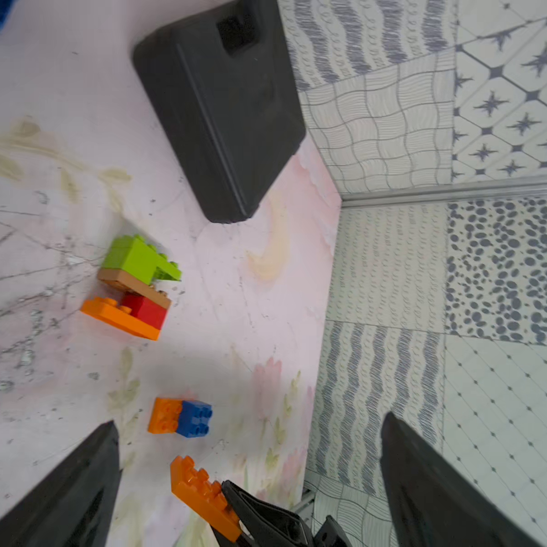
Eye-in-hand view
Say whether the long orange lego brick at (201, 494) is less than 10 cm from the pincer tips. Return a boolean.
False
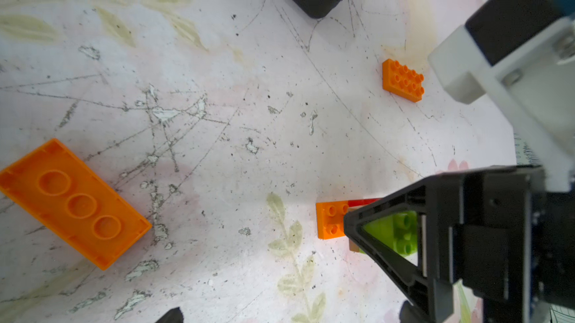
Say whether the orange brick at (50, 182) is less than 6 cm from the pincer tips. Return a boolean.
False
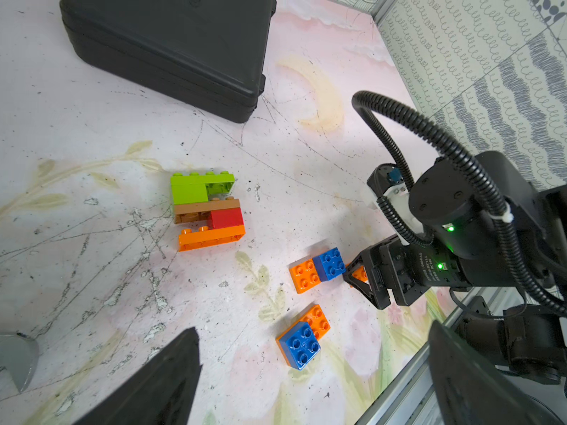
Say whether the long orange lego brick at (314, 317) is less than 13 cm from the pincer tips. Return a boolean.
False
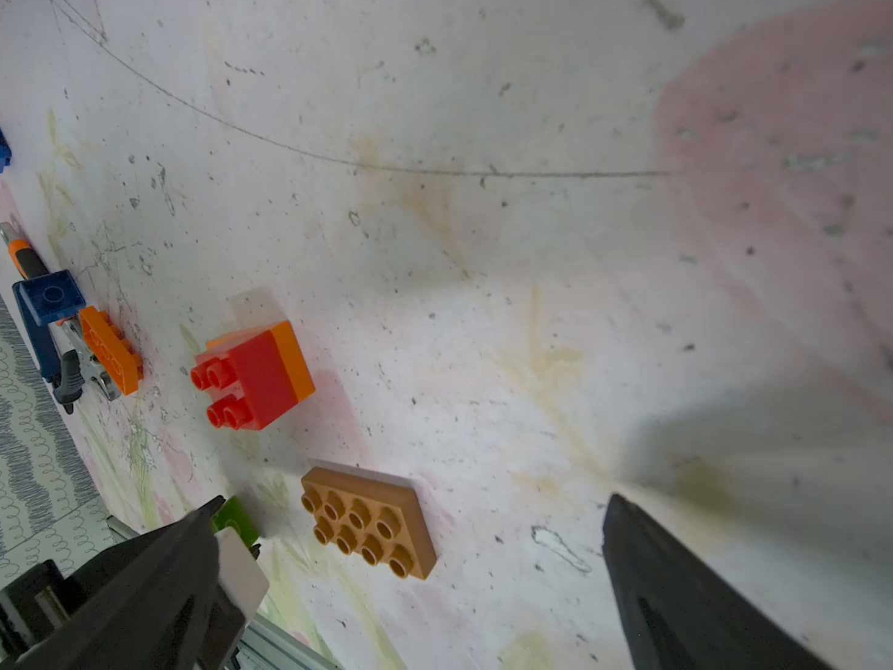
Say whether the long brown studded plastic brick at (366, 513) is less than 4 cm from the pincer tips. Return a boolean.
False
